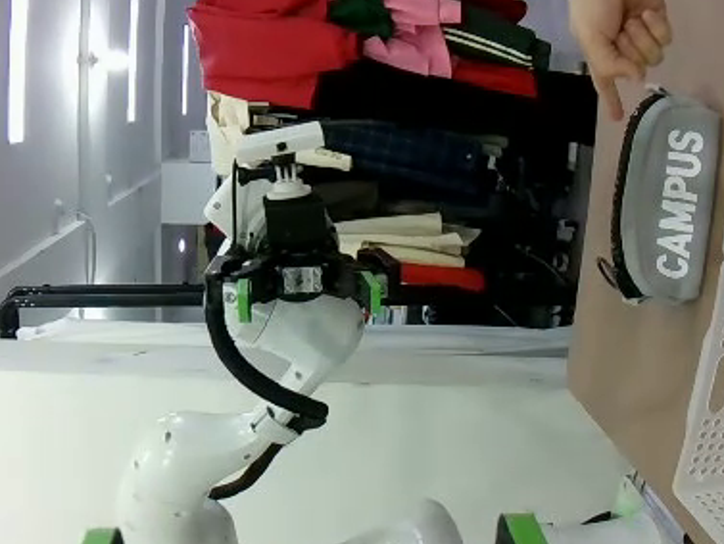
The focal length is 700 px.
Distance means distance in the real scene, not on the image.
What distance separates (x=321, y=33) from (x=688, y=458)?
137.9cm

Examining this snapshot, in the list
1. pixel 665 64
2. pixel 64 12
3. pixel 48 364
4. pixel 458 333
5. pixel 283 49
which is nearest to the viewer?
pixel 665 64

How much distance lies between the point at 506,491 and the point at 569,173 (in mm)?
1695

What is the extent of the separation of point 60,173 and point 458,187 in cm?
248.9

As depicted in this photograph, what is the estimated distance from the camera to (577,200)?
3148 mm

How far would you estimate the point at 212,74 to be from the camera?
1774mm

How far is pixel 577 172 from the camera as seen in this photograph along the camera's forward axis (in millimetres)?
3136

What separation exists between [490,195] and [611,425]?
1.171m

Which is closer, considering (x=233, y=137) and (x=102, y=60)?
(x=233, y=137)

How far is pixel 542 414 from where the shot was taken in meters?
2.002

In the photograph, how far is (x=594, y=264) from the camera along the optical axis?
927 mm

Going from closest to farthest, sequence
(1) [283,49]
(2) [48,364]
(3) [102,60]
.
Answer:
(1) [283,49]
(2) [48,364]
(3) [102,60]

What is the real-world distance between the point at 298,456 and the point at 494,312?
1.199 metres

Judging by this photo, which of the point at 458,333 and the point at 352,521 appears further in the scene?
the point at 458,333

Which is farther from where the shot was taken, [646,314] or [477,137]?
[477,137]

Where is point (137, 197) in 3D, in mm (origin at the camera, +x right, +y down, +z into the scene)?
(-1662, -579, 5002)

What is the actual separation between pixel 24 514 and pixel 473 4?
2008 mm

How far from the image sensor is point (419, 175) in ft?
6.156

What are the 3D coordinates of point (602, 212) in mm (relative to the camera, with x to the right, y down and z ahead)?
(323, -84, 902)

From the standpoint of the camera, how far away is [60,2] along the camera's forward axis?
129.34 inches

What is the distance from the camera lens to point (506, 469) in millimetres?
2029

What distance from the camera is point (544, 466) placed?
6.704 ft

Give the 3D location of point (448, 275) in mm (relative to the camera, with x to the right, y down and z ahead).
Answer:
(251, 9, 2011)
